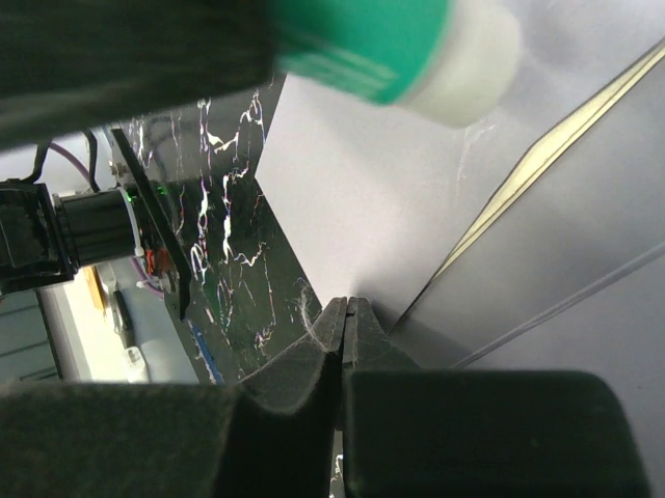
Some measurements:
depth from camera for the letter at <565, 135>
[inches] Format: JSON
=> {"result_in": 3.1}
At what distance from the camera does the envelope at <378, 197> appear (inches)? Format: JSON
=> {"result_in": 5.1}
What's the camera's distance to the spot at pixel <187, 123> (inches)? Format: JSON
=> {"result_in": 10.5}
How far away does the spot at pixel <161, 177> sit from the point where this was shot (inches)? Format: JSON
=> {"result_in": 13.9}
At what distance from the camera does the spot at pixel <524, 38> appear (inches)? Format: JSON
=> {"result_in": 3.2}
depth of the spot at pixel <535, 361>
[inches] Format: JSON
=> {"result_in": 3.8}
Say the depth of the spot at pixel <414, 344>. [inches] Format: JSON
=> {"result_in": 5.2}
